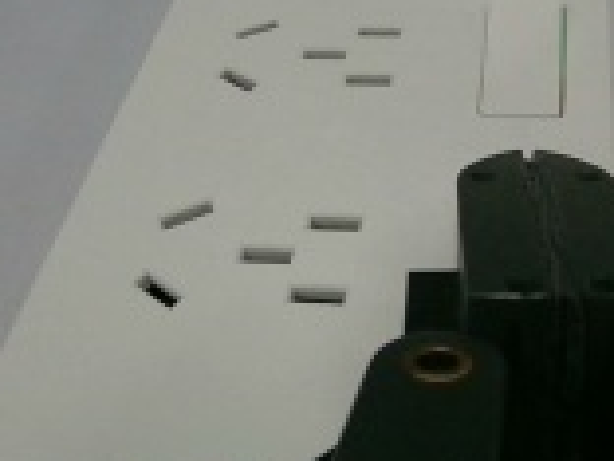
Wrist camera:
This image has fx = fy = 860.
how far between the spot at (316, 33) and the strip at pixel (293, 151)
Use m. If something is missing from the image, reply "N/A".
approximately 0.030 meters
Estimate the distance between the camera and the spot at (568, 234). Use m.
approximately 0.083 meters
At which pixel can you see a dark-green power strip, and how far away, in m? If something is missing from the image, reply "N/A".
N/A
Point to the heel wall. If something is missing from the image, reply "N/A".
N/A
